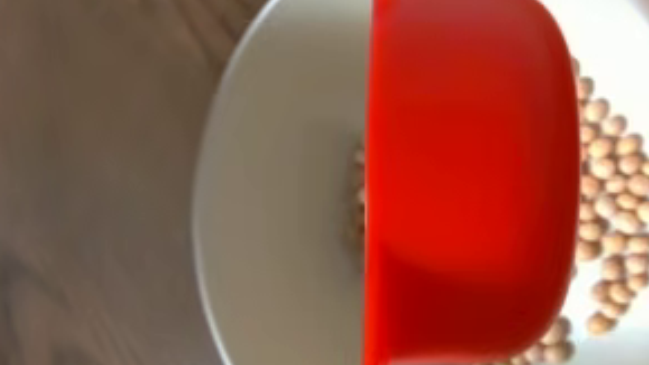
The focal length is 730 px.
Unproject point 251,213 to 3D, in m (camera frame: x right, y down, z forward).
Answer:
(-0.025, 0.011, 0.256)

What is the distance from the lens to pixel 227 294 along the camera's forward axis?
0.24m

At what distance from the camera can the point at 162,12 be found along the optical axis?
1.401 feet

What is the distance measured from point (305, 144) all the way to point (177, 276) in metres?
0.17

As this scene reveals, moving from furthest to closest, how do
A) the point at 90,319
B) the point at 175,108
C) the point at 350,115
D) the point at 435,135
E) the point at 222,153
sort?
1. the point at 90,319
2. the point at 175,108
3. the point at 350,115
4. the point at 222,153
5. the point at 435,135

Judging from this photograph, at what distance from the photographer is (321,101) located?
262 mm

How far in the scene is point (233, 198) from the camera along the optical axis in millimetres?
252

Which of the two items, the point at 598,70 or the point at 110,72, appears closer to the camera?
the point at 598,70

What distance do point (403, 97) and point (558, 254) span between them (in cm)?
2.9

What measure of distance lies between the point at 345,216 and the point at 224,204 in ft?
0.17

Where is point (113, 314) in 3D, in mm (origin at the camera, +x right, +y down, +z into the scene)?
(-125, 79, 434)

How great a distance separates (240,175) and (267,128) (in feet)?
0.06

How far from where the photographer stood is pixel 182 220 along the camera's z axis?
15.89 inches

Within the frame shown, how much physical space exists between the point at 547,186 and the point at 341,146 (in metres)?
0.18

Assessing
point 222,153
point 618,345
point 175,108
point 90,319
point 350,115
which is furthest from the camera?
point 90,319

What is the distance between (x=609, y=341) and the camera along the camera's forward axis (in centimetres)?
22.0

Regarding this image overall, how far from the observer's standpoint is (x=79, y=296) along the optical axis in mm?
455

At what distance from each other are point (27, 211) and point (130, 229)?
10.8 cm

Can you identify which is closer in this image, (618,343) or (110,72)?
(618,343)

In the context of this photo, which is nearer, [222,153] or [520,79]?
[520,79]

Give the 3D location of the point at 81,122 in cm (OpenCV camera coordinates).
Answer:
(-15.2, -3.8, 46.6)

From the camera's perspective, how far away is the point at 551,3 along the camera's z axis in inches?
7.86

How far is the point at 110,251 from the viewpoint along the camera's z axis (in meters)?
0.44
